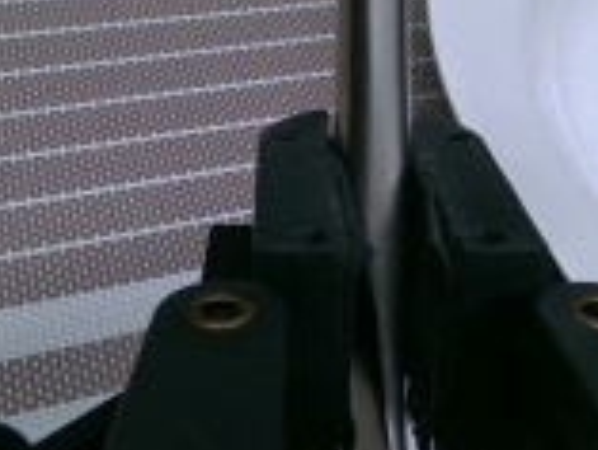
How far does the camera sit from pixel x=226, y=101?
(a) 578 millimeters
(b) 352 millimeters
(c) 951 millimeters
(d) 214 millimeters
d
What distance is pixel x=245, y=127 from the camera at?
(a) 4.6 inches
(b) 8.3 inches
b
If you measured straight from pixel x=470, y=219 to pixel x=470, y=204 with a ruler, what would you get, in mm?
3 millimeters
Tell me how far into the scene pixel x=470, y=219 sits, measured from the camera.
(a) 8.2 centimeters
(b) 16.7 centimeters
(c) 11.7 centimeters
a
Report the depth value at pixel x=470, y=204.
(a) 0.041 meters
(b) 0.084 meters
b
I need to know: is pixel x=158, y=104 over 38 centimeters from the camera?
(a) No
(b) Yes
a
